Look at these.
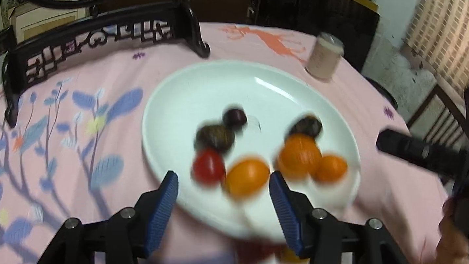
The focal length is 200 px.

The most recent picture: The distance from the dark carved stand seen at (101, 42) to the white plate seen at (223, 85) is 0.23 meters.
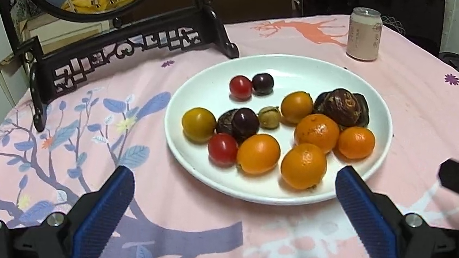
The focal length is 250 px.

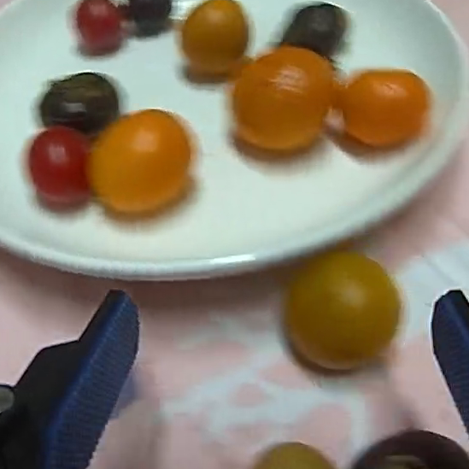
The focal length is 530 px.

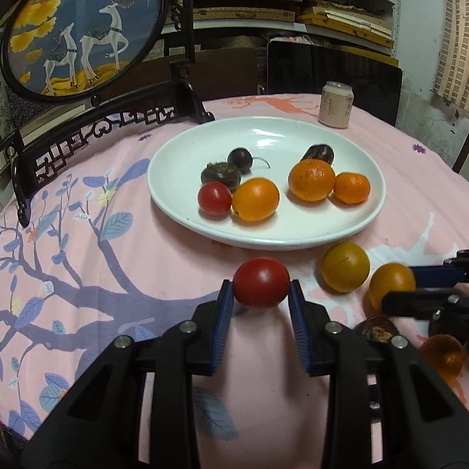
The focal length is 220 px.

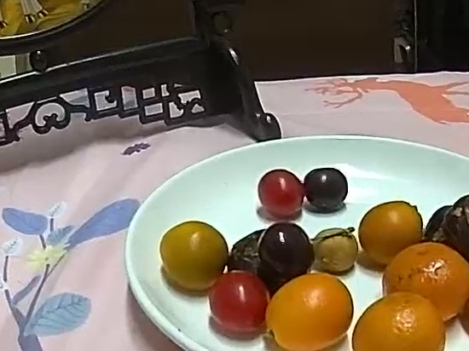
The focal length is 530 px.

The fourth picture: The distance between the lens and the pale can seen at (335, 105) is 0.36 meters.
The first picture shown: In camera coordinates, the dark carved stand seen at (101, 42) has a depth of 0.29 meters.
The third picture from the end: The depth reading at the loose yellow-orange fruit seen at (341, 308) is 0.15 meters.
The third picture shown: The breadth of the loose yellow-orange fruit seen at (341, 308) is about 0.04 meters.
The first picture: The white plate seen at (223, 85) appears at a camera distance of 0.29 meters.
